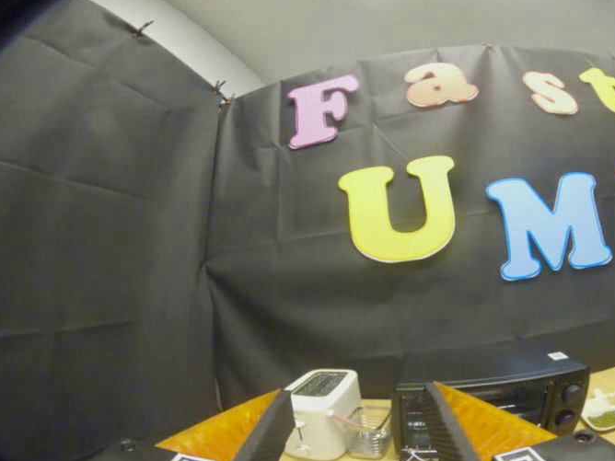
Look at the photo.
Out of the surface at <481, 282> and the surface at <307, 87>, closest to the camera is the surface at <481, 282>.
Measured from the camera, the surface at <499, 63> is 0.804 m away.
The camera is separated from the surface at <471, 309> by 0.658 m.
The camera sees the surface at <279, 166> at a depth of 1.038 m.
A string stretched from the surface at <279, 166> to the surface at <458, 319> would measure 0.814 m.
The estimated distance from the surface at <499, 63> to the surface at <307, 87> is 0.807 m.
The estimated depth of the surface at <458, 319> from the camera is 0.666 m.
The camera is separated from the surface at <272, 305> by 0.898 m.
